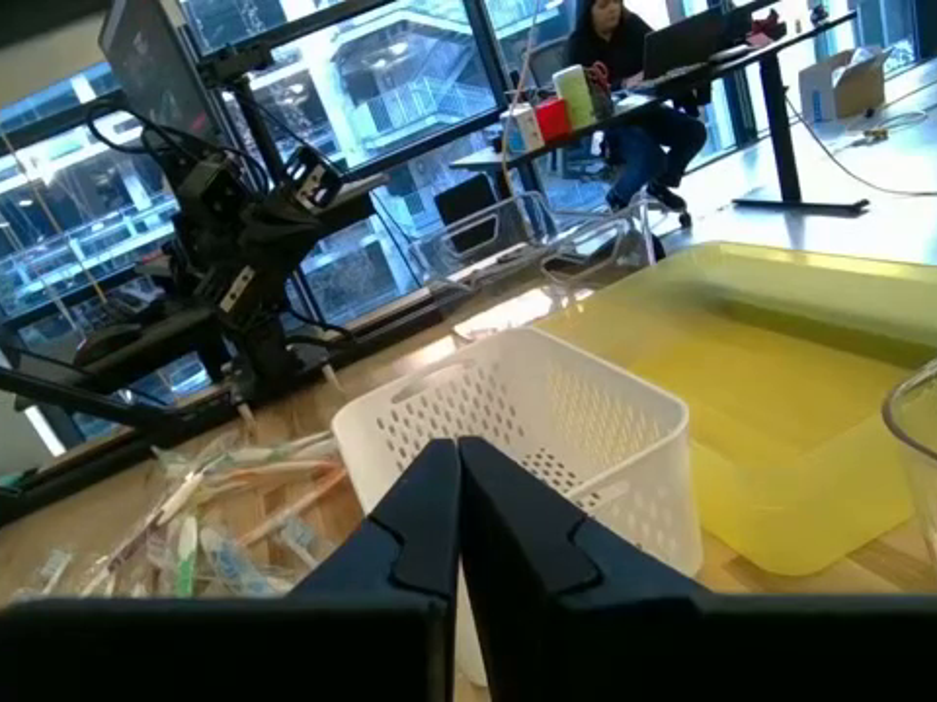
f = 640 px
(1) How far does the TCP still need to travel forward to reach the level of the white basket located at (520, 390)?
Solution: 12.1 in or so.
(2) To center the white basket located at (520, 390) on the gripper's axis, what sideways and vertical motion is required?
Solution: Move 2.6 in to the right and 4.9 in down.
